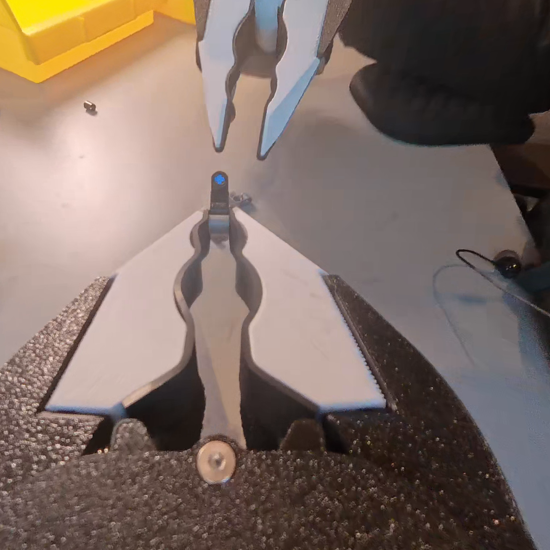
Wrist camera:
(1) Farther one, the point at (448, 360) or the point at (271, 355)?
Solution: The point at (448, 360)
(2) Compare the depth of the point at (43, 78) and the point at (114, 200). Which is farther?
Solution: The point at (43, 78)
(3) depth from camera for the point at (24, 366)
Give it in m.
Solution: 0.065 meters
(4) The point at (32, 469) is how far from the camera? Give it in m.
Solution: 0.052 meters
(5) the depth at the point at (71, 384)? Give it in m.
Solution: 0.064 meters
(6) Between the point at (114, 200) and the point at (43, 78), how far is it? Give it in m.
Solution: 0.183 meters
